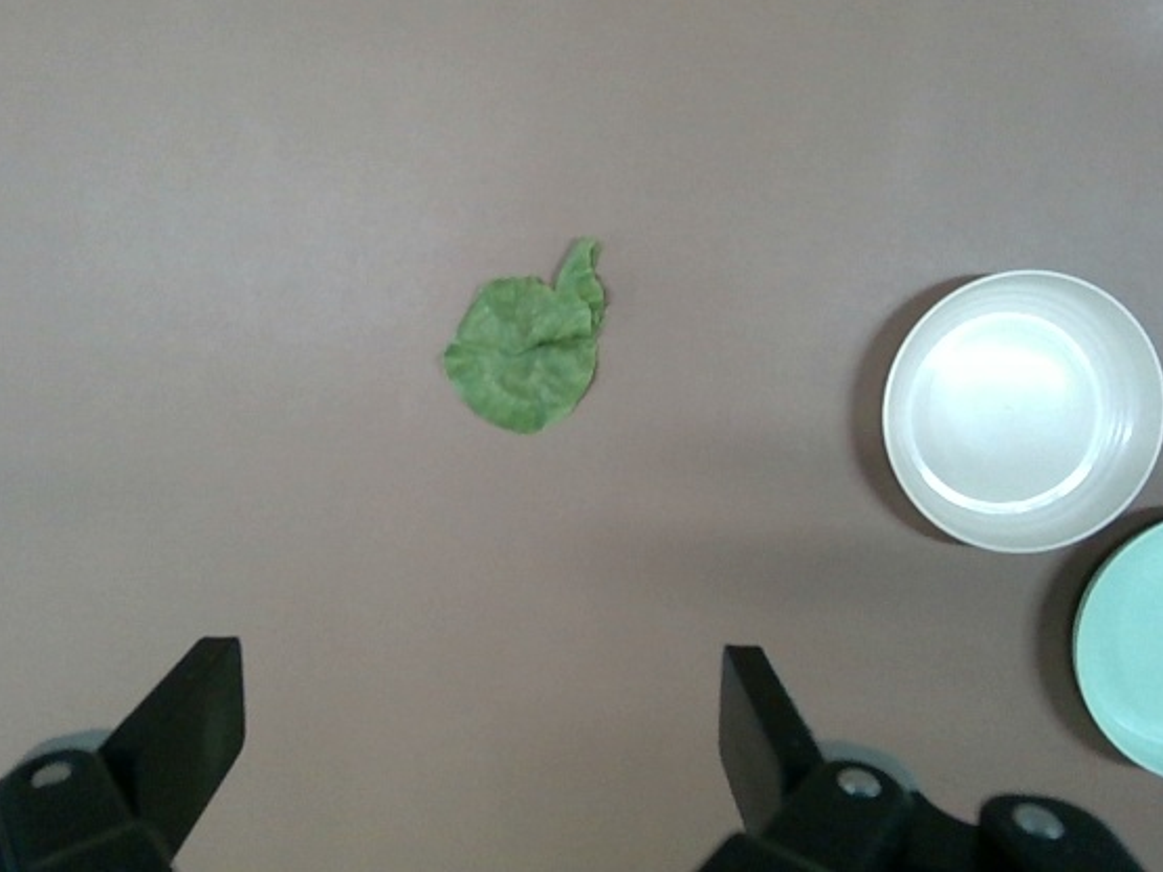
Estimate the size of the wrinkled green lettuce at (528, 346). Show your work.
Physical span ≈ 14.8 cm
Edge pixels: (487, 420), (589, 239)
Span in pixels = √((589 − 487)² + (420 − 239)²) = 208 px
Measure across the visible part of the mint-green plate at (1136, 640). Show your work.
Physical span ≈ 16.5 cm
Edge pixels: (1136, 537), (1136, 761)
Span in pixels = 761 − 537 = 224 px
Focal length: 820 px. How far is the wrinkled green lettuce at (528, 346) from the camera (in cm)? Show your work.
Distance from the camera = focal length × physical span ÷ span in pixels = 820 × 14.8 ÷ 208 = 58.3 cm
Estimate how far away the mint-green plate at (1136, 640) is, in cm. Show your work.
Distance from the camera = focal length × physical span ÷ span in pixels = 820 × 16.5 ÷ 224 = 60.4 cm
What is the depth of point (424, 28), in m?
0.57
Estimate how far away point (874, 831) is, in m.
0.10
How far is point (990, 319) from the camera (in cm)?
57.6
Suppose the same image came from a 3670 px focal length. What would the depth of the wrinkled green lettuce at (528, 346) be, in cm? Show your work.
Distance from the camera = focal length × physical span ÷ span in pixels = 3670 × 14.8 ÷ 208 = 261.1 cm
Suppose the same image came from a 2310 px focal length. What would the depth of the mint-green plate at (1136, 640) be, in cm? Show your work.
Distance from the camera = focal length × physical span ÷ span in pixels = 2310 × 16.5 ÷ 224 = 170.2 cm
